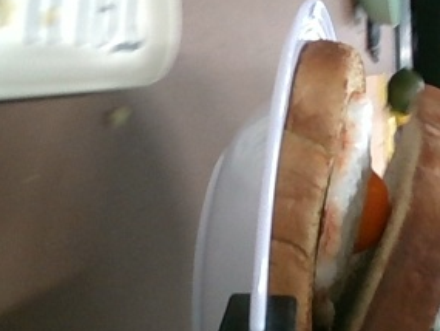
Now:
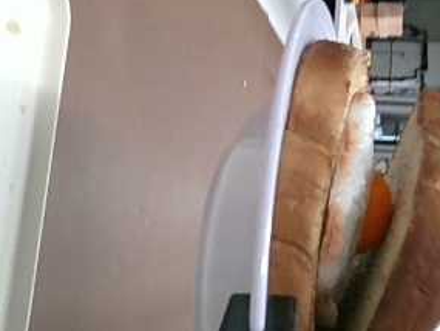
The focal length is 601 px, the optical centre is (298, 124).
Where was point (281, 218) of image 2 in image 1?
moved
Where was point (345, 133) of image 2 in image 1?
moved
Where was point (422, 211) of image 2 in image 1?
moved
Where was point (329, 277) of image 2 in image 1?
moved
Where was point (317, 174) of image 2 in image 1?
moved
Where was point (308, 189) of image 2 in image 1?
moved
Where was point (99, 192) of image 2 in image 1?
out of view
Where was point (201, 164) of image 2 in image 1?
out of view
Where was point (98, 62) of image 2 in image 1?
out of view
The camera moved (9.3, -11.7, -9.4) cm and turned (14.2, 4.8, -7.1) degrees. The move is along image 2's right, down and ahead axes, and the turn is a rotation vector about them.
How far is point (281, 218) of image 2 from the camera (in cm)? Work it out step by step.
Same point in image 1: it moved, so can't triangulate
Depth ≈ 18.3 cm
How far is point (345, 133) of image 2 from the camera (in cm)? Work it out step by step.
Same point in image 1: it moved, so can't triangulate
Depth ≈ 19.5 cm
